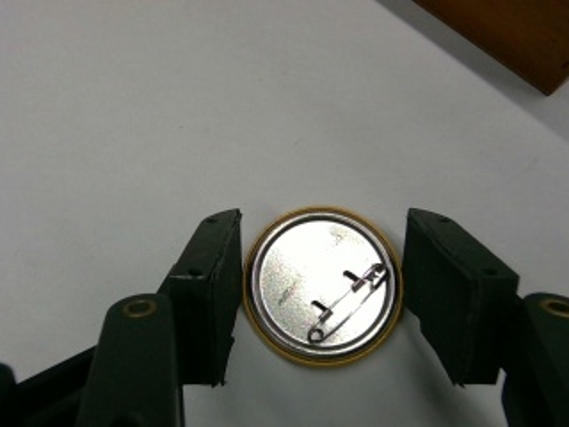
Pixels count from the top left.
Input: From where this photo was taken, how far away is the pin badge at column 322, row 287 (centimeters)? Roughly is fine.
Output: Around 9 centimeters.
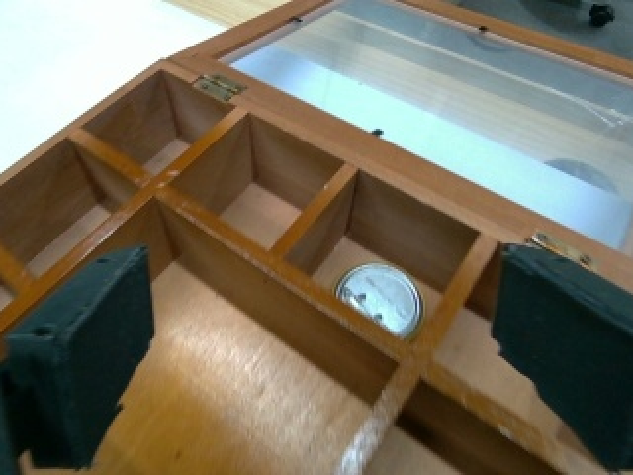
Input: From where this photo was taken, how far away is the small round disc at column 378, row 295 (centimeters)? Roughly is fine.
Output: Around 21 centimeters.
